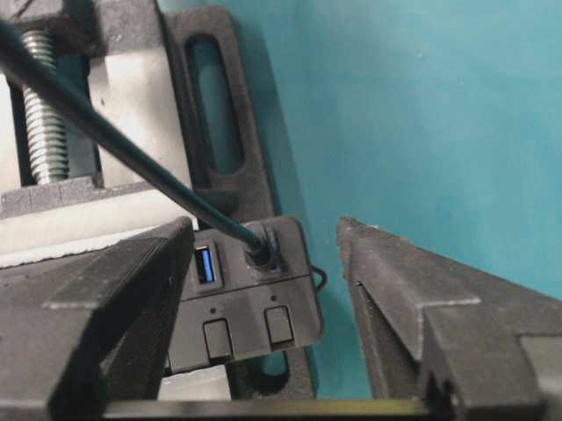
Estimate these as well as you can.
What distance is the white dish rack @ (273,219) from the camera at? No white dish rack in view, so I can't say.
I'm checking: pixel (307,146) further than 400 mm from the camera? No
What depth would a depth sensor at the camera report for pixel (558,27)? About 274 mm.
